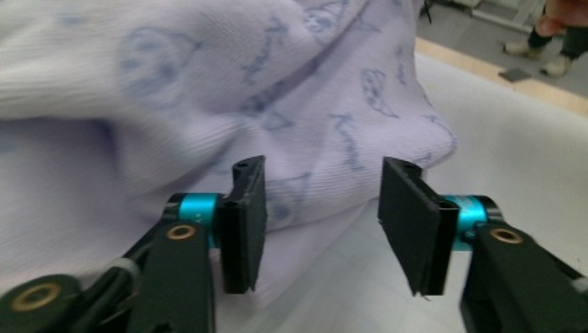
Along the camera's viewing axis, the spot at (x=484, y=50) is 2.116 m out.
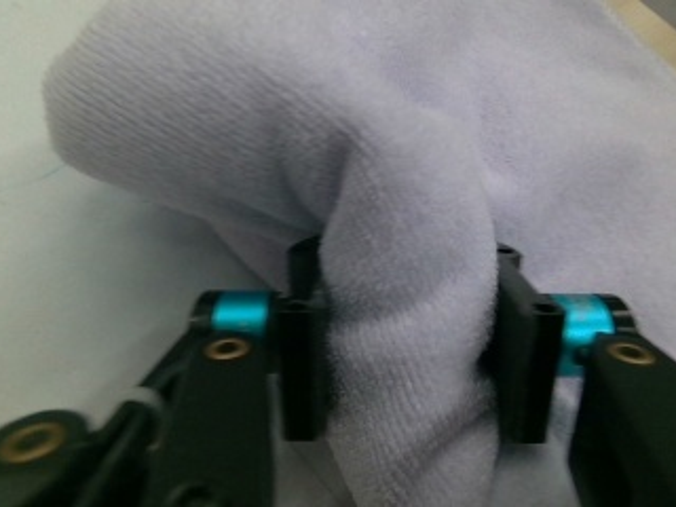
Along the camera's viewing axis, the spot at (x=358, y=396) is 0.077 m out.
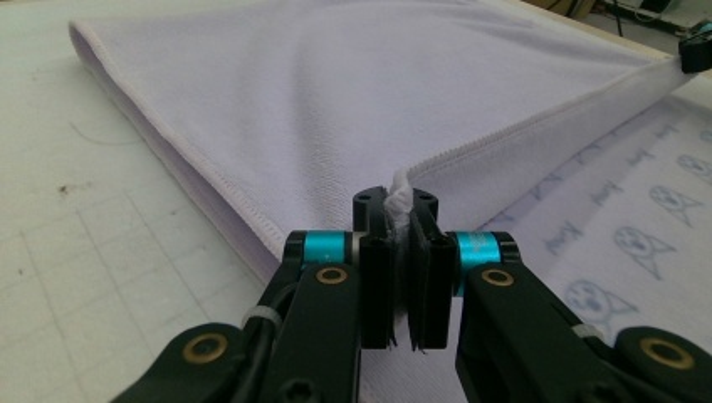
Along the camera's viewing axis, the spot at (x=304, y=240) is 0.086 m out.
